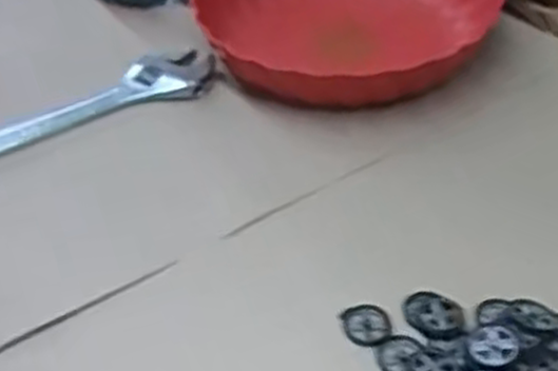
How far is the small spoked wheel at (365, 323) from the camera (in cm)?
48.7
